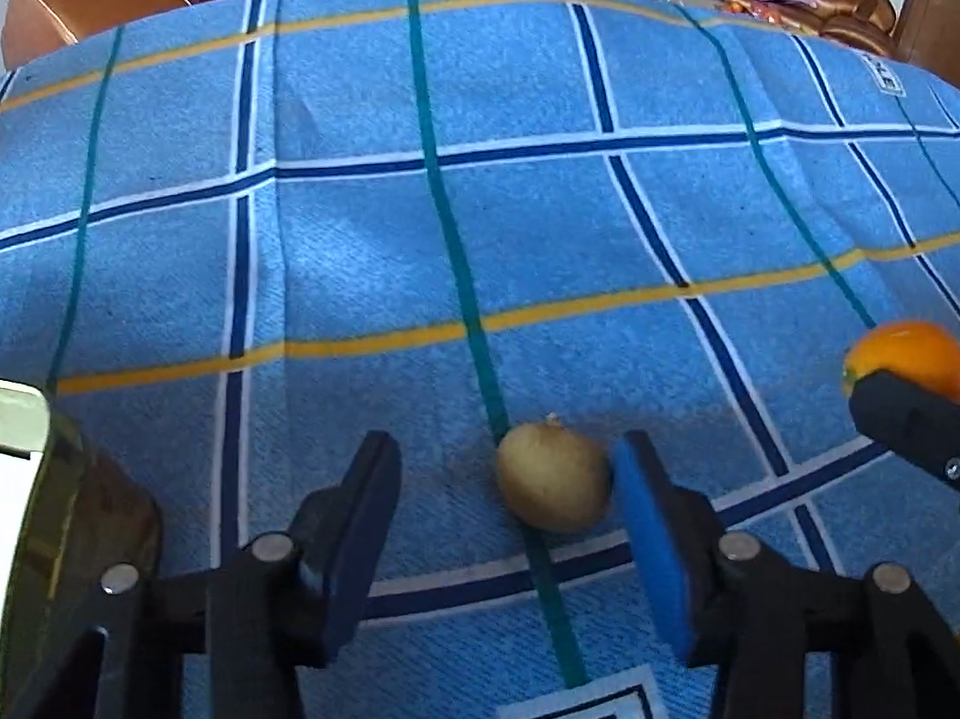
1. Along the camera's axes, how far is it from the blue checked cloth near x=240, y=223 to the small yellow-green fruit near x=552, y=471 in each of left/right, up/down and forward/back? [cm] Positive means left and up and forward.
(-11.0, -6.9, -6.7)
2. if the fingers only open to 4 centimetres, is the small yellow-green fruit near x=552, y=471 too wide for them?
no
